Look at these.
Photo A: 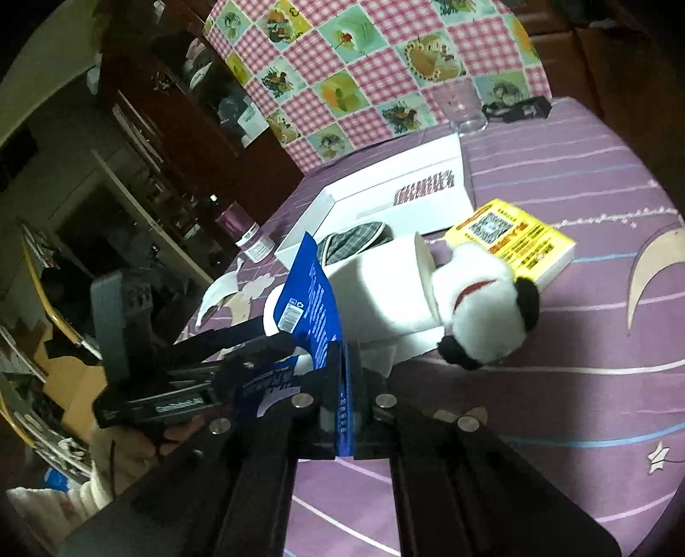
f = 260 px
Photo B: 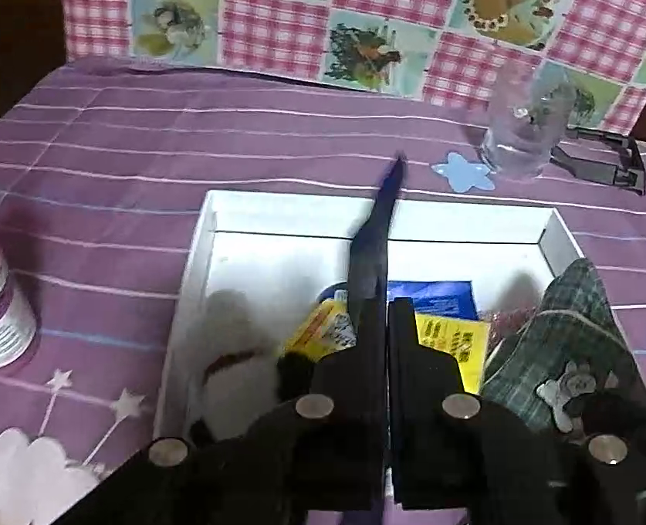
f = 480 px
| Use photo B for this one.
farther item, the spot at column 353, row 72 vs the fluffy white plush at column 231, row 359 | The spot at column 353, row 72 |
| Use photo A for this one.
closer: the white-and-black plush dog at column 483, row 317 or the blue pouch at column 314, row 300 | The white-and-black plush dog |
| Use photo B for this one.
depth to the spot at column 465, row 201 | 41.1 cm |
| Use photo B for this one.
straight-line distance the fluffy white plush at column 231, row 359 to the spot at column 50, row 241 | 22.4 cm |
